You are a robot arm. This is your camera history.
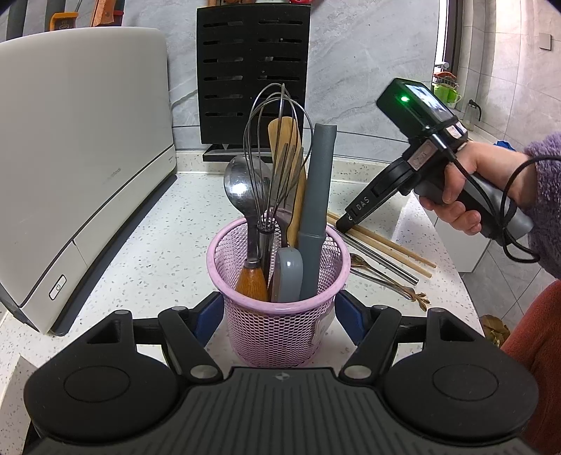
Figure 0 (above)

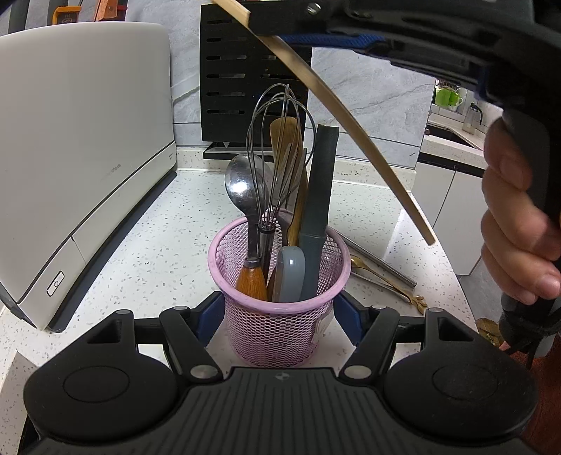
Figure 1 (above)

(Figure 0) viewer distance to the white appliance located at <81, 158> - 202mm
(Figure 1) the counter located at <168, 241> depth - 304mm
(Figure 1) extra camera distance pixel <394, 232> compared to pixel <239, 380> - 288mm
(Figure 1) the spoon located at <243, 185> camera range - 173mm
